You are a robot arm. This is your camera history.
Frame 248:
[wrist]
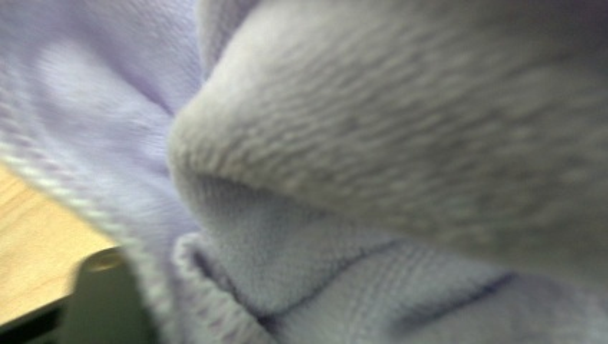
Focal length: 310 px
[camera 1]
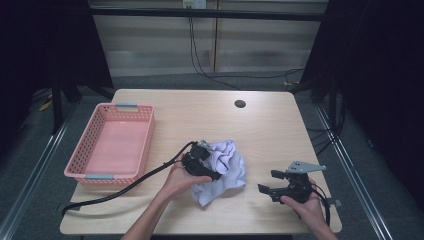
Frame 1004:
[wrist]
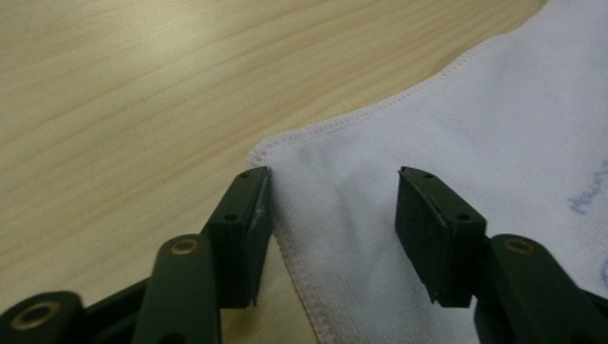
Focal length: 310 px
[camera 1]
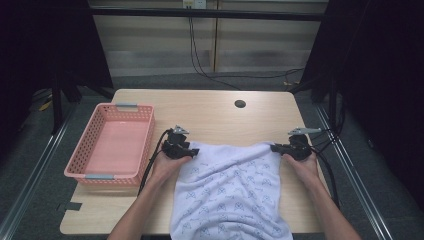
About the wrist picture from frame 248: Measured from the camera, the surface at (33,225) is 105 mm away.
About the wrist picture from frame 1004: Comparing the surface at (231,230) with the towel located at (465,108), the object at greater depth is the towel located at (465,108).
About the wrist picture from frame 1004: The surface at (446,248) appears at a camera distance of 69 mm.
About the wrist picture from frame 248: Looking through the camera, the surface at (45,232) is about 105 mm away.
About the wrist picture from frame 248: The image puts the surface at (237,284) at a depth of 73 mm.
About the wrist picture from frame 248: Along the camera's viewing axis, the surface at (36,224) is 105 mm out.
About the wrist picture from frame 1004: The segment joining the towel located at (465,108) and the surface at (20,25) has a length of 206 mm.
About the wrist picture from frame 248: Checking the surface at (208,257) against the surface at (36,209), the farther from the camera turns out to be the surface at (36,209).
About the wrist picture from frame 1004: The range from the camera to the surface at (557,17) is 195 mm.
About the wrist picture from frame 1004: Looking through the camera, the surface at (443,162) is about 123 mm away.
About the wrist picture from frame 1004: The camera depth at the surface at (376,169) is 111 mm.
